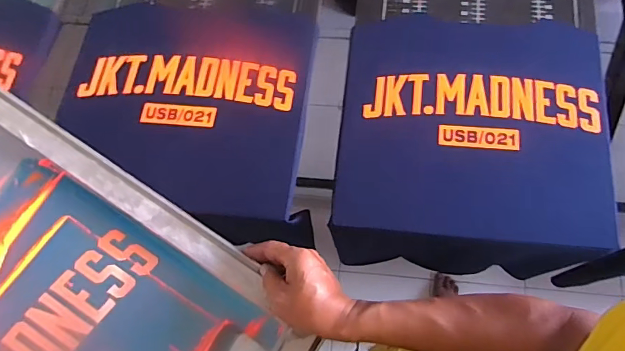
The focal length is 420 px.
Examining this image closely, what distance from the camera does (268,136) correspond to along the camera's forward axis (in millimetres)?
669

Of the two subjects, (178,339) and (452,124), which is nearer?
(178,339)

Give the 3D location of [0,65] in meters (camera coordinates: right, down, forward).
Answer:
(-0.520, -0.188, 0.768)

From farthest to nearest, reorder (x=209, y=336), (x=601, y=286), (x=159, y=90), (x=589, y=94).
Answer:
(x=601, y=286) > (x=159, y=90) > (x=589, y=94) > (x=209, y=336)

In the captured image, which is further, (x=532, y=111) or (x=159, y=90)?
(x=159, y=90)

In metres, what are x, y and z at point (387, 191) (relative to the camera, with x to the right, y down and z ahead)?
(0.117, 0.025, 0.635)

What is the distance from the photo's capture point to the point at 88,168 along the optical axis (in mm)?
521

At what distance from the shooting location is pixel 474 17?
0.668 meters

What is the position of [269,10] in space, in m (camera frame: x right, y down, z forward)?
(-0.073, -0.290, 0.739)

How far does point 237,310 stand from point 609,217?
1.676 feet

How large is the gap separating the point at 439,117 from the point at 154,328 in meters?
0.472

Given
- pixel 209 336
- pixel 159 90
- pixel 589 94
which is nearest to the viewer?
pixel 209 336

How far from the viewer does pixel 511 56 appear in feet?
2.141

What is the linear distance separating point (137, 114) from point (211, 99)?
0.117 meters

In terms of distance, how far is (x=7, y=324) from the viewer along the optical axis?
0.508 m

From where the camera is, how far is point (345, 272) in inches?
53.11

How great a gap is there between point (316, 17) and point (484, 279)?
0.959 metres

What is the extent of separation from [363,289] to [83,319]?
0.963m

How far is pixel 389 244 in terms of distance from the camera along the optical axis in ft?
2.796

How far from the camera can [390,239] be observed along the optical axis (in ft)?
2.785

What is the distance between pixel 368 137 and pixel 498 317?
0.336 meters

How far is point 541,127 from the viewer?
598 mm

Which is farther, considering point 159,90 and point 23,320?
point 159,90
